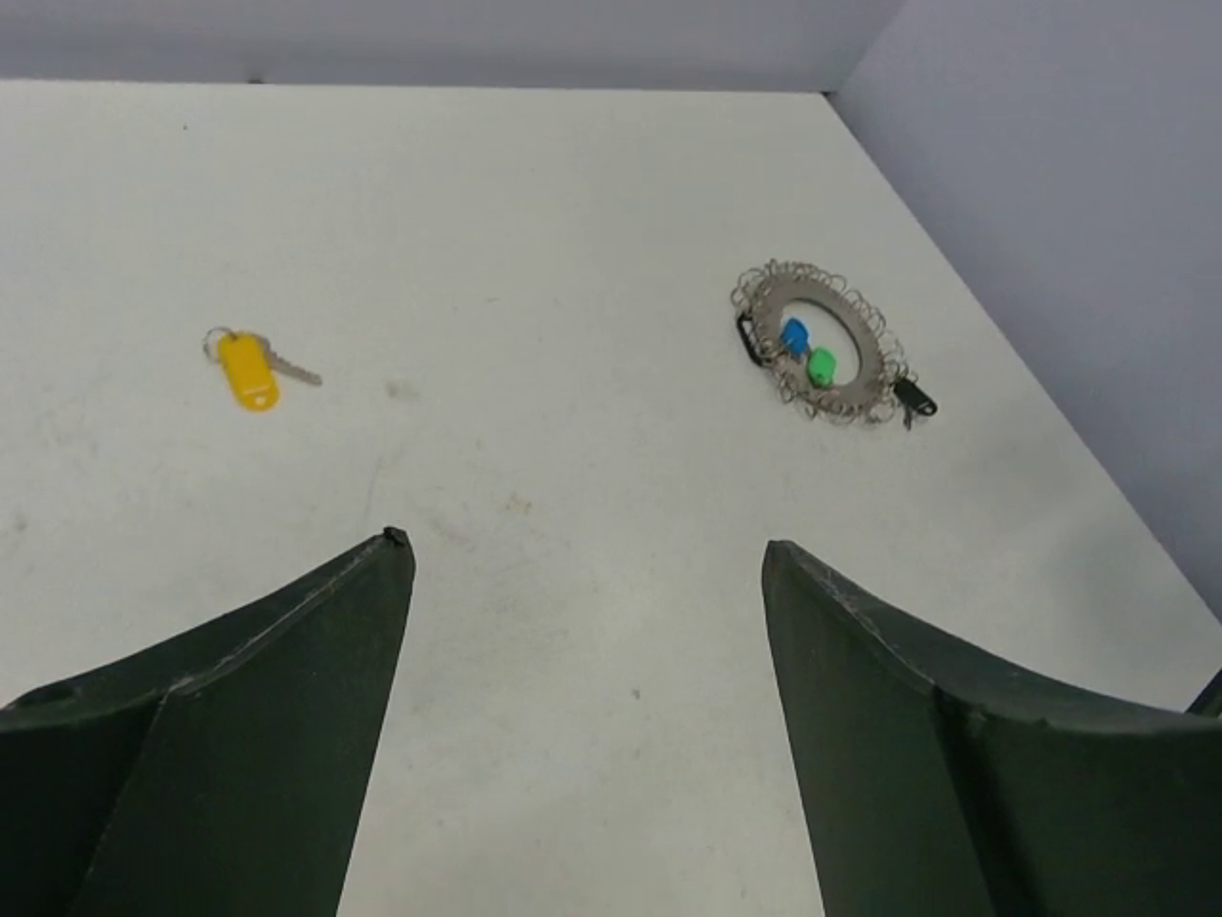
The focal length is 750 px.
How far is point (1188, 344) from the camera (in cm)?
68.5
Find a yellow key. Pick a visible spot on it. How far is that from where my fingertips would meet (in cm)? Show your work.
Where the fingertips would meet: pixel (581, 553), depth ~ 14.9 cm
Yellow key: pixel (239, 354), depth ~ 41.1 cm
Ahead = object depth - fingertip depth = 41.1 - 14.9 = 26.2 cm
Right of the fingertips ~ -19.7 cm
Down from the fingertips ~ -7.9 cm
Total distance = sqrt(ahead**2 + right**2 + down**2) = sqrt(26.2**2 + (-19.7)**2 + (-7.9)**2) = 33.7 cm
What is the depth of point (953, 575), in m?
0.57
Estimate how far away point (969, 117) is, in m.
0.79
